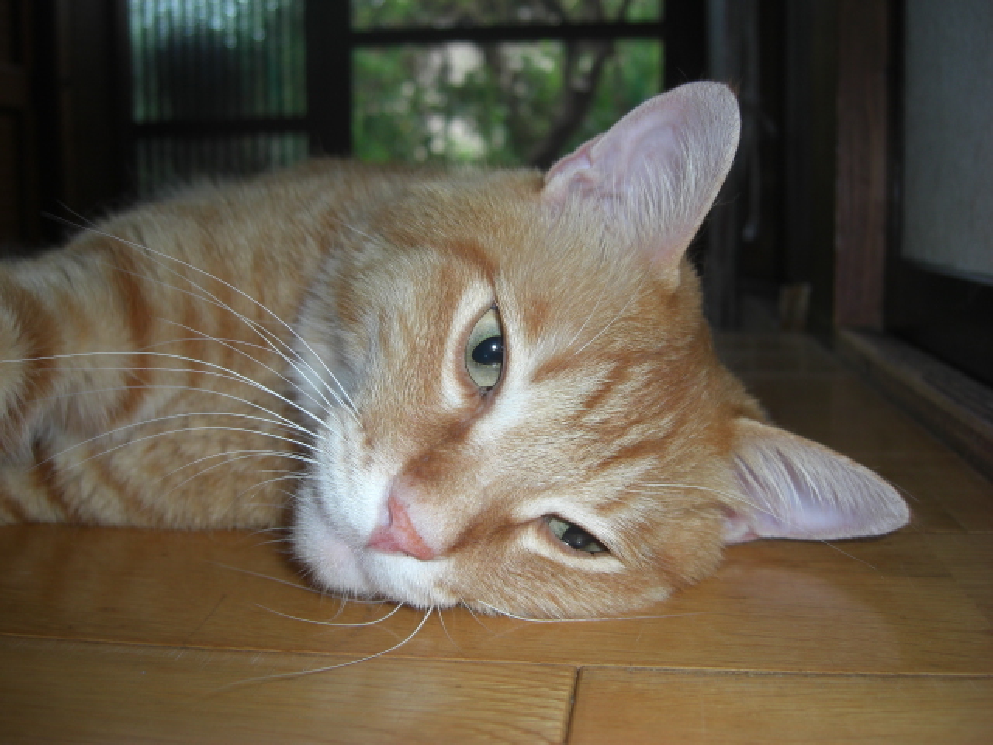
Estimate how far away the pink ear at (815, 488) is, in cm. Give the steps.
Opposite edges: (726, 512), (910, 511)
Actual size ≈ 4.8 cm
Size in the image = √((910 - 726)² + (512 - 511)²) = 184 px
Focal length ≈ 1090 px
Distance from the camera = focal length · actual size / size in the image = 1090 · 4.8 / 184 = 28.4 cm
